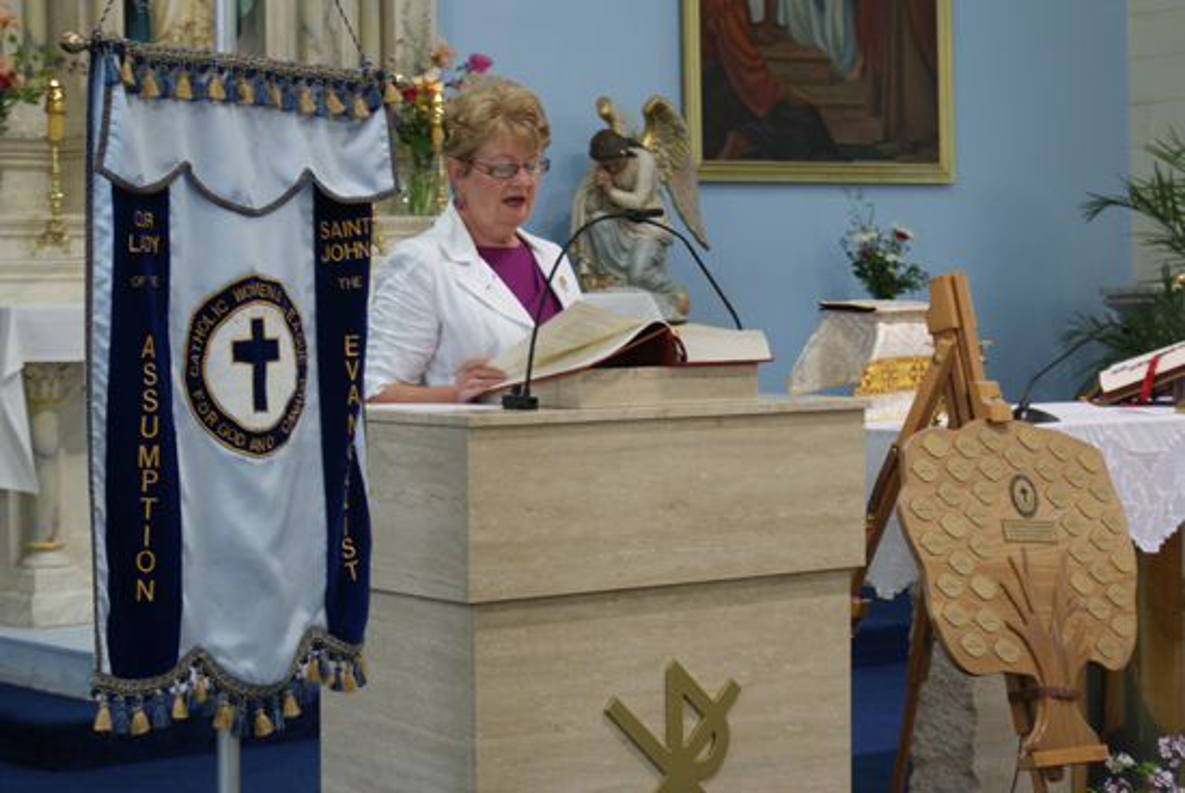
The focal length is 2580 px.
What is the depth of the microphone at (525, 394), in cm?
370.3
